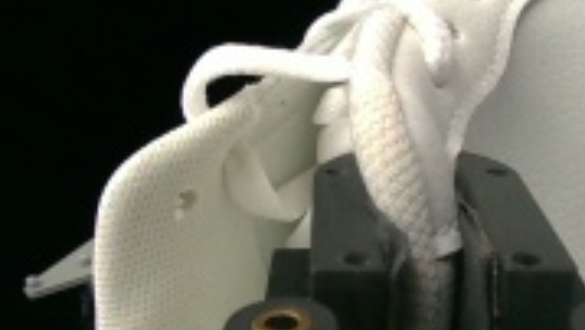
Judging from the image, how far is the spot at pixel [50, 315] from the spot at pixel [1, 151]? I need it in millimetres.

The distance is about 287 mm.

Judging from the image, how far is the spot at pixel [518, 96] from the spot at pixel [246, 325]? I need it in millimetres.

The distance is about 82 mm.

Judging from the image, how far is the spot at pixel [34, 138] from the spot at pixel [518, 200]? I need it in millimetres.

The distance is about 1175 mm.

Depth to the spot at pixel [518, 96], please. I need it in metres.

The spot at pixel [518, 96] sits about 0.132 m away.

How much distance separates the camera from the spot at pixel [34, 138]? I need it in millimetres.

The spot at pixel [34, 138] sits about 1177 mm away.

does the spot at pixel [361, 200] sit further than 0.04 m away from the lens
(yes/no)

yes

